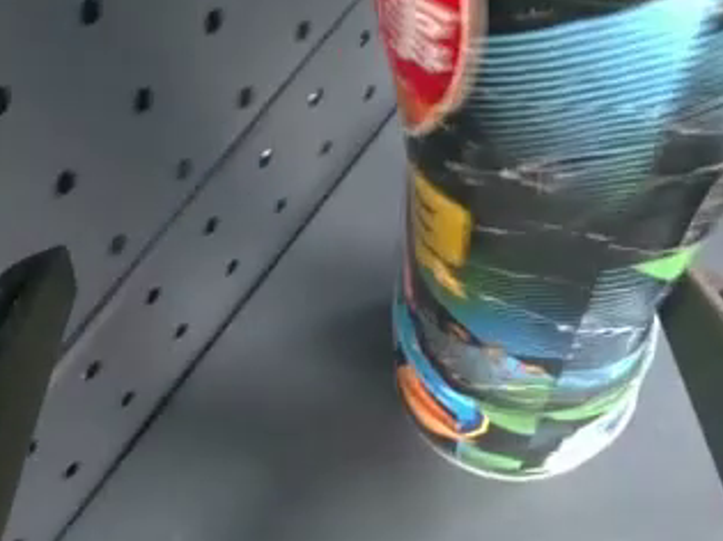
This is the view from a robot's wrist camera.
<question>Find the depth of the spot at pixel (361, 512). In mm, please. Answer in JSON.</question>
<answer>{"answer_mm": 196}</answer>
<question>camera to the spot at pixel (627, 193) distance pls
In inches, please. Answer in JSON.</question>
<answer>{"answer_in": 3.7}</answer>
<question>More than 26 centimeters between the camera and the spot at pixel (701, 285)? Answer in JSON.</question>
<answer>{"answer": false}</answer>
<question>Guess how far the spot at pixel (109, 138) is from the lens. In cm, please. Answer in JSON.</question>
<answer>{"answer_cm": 14.4}</answer>
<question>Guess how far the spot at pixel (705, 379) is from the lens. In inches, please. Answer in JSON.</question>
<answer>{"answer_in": 4.4}</answer>
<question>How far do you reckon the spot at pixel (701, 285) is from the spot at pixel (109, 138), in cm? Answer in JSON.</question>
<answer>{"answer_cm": 10.6}</answer>
